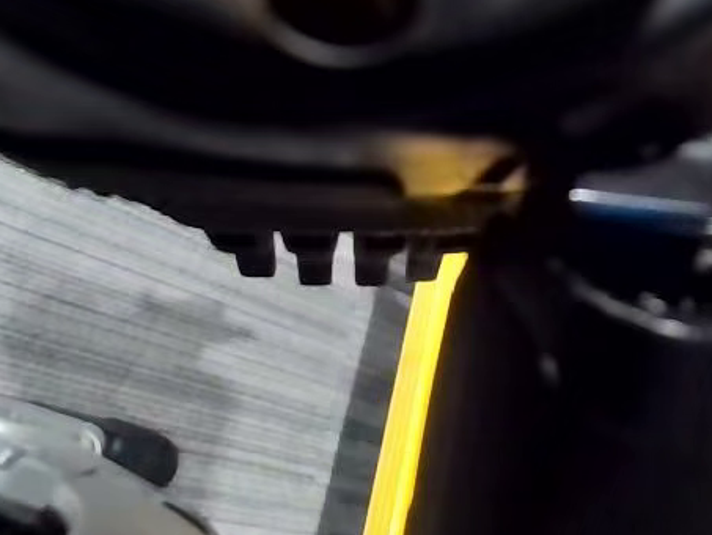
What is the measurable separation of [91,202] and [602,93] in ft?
2.19

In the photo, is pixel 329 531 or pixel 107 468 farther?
pixel 329 531

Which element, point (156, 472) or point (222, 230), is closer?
point (222, 230)

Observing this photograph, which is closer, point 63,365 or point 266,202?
point 266,202

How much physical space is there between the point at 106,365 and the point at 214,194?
612 millimetres

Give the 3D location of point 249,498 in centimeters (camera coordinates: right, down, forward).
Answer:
(-15.3, 33.1, 65.2)

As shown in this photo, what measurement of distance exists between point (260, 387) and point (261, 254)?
0.62m

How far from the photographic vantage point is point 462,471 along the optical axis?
0.06 m

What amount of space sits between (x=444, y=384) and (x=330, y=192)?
0.03m

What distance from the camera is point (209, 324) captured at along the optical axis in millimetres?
662

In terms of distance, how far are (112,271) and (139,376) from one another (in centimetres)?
14.1

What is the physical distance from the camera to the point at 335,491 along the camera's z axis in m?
0.73

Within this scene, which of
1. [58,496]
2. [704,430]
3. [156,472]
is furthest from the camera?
[156,472]

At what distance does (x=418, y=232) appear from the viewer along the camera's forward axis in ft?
0.24

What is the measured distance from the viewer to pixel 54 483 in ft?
0.34

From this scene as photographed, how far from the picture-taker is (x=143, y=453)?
0.53 metres

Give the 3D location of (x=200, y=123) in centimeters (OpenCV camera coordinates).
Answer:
(-1.7, -1.5, 5.1)

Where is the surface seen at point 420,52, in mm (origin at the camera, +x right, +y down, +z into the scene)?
(6, -20, 46)

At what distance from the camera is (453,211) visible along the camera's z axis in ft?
0.22

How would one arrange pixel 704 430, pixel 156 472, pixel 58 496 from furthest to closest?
1. pixel 156 472
2. pixel 58 496
3. pixel 704 430

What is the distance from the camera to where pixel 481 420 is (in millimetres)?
58

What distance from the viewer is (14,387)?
53.2 centimetres

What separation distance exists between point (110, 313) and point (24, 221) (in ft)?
0.48
